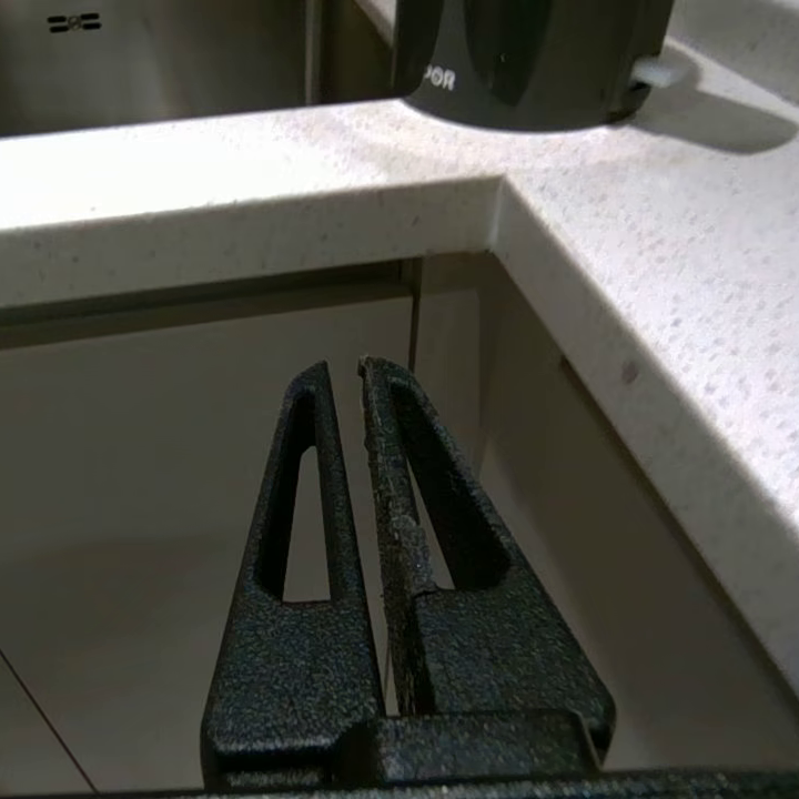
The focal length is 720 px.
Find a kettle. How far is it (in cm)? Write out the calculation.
Location: (516, 64)
Edges: (394, 65), (656, 65)
Span in pixels = 656 - 394 = 262 px
True span ≈ 13.4 cm
Depth = focal length × true span / span in pixels = 720 × 13.4 / 262 = 36.8 cm
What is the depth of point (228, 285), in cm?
37.6
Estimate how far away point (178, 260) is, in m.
0.34
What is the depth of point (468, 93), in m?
0.37
